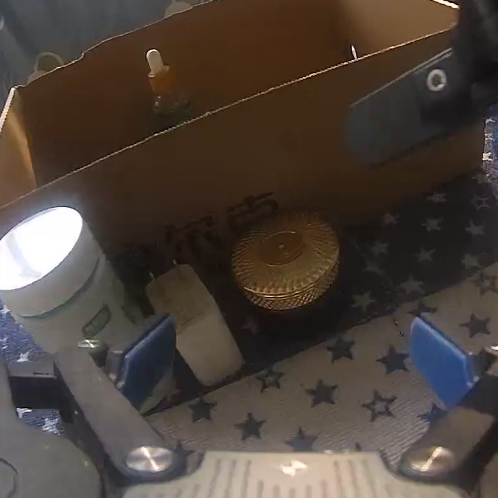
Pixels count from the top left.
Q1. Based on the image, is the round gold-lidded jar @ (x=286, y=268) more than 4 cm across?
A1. Yes.

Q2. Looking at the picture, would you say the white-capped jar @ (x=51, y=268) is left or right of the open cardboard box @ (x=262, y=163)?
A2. Left.

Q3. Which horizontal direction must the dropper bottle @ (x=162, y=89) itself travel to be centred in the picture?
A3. Right.

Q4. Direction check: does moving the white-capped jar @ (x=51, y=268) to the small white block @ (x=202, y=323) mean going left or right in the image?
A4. Right.

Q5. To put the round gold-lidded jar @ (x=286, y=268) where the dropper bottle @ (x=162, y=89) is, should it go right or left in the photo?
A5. Left.

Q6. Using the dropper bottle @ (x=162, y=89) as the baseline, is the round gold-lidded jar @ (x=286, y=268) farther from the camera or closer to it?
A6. Closer.

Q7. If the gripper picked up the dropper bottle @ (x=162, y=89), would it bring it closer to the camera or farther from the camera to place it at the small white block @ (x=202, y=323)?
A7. Closer.

